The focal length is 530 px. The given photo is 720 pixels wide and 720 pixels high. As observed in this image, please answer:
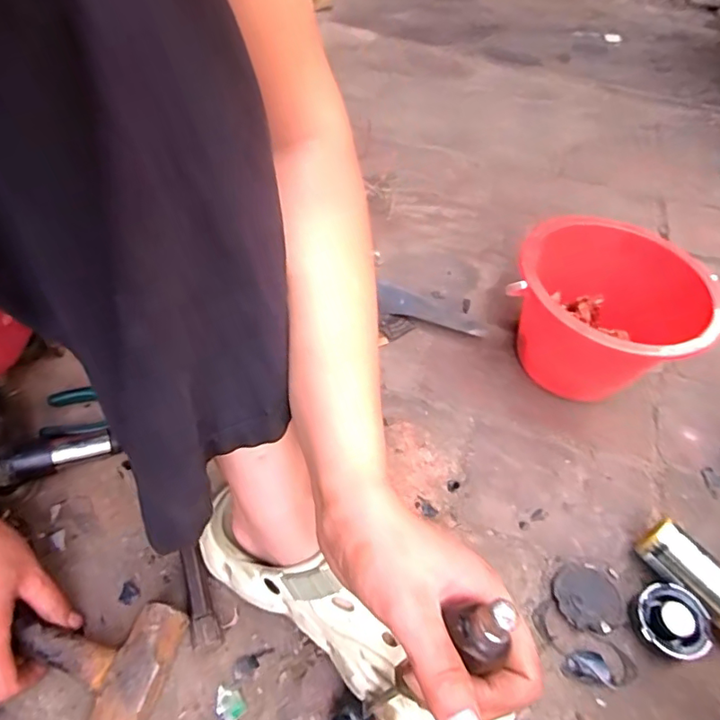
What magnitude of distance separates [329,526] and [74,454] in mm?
310

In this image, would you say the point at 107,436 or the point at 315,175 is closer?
the point at 315,175

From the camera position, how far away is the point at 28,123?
0.164m

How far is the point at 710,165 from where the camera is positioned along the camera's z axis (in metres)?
0.888

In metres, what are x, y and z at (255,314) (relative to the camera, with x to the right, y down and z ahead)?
(-0.053, -0.023, 0.265)

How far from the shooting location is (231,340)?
270 millimetres

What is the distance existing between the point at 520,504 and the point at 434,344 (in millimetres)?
192

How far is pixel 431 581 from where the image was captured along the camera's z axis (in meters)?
0.256

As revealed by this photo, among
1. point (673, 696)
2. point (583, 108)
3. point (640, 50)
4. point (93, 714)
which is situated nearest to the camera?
point (93, 714)

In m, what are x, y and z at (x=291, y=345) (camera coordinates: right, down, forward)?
(-0.039, -0.009, 0.300)

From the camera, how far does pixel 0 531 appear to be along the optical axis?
1.272 feet

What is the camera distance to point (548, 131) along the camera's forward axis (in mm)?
947

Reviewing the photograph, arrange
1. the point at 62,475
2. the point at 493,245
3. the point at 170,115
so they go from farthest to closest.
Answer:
the point at 493,245
the point at 62,475
the point at 170,115

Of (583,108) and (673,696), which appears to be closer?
(673,696)

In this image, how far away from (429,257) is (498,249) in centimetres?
9.8

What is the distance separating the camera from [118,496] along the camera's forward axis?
48.7cm

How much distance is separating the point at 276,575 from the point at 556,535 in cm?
25.9

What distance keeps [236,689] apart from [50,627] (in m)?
0.147

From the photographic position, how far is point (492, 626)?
0.231 m

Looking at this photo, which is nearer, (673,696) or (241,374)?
(241,374)

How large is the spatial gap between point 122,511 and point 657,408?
0.548 m

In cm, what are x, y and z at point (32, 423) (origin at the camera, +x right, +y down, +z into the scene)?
(-33.3, 6.4, 53.0)

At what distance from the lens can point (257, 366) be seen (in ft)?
0.939
